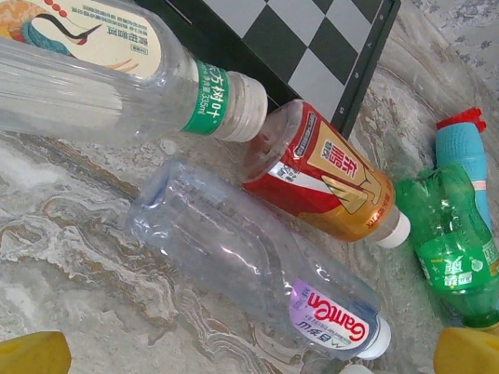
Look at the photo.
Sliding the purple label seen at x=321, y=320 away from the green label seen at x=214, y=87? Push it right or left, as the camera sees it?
right
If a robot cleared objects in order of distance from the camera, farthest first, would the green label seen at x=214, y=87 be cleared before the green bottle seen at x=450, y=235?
no
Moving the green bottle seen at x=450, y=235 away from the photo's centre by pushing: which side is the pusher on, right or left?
left
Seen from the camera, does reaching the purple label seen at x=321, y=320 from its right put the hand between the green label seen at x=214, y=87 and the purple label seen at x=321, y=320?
no
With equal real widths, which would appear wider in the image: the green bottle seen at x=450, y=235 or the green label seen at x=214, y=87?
the green label
